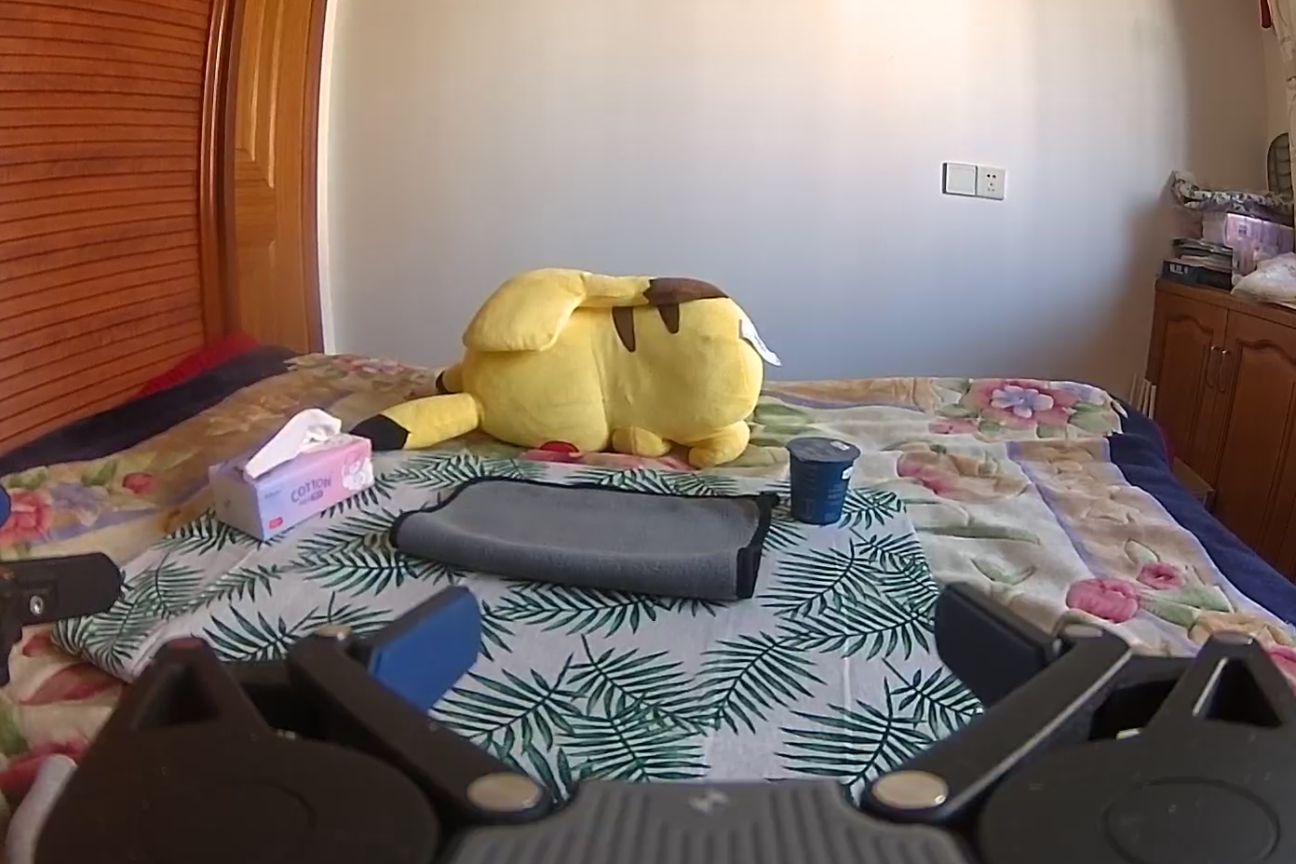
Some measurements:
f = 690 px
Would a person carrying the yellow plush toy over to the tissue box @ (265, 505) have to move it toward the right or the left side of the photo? left
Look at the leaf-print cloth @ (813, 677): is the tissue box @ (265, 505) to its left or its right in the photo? left
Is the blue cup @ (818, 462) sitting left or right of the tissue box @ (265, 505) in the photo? right
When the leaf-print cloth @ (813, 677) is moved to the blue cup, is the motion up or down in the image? up
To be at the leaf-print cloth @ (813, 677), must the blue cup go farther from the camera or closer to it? closer
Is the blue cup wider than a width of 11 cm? No.
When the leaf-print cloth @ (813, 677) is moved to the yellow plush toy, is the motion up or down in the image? up
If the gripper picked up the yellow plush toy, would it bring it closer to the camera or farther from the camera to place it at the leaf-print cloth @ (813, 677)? closer
